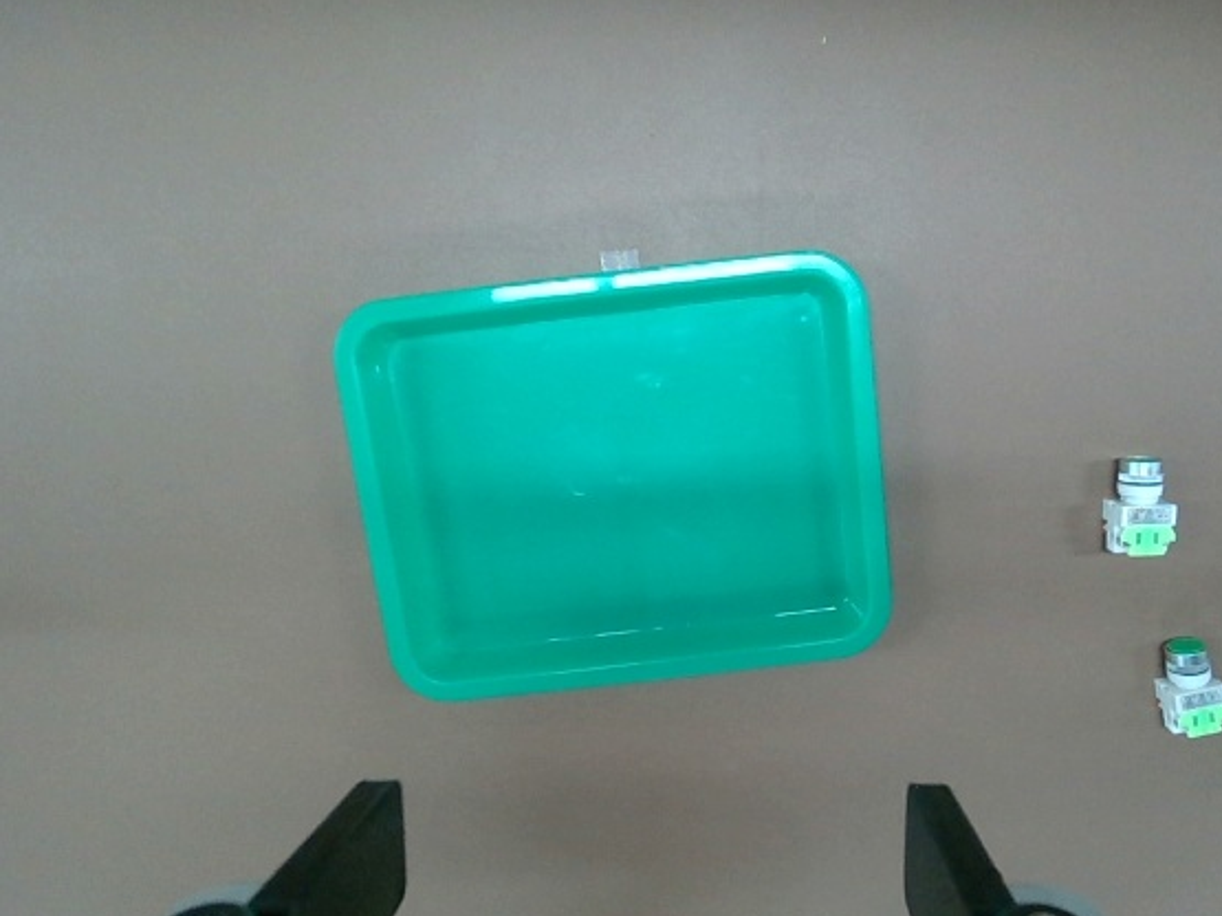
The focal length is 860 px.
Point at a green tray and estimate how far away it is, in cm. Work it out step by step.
Position in the image: (615, 472)
Edges: (359, 499), (879, 440)
Size in the image = sqrt((879 - 359)**2 + (499 - 440)**2) = 523 px
Actual size ~ 33.2 cm
Depth = focal length * actual size / size in the image = 860 * 33.2 / 523 = 54.6 cm
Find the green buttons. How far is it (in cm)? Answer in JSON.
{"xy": [1141, 509], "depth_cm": 55.8}
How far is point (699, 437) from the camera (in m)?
0.567
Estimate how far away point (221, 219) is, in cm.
53.6
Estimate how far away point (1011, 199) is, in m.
0.545
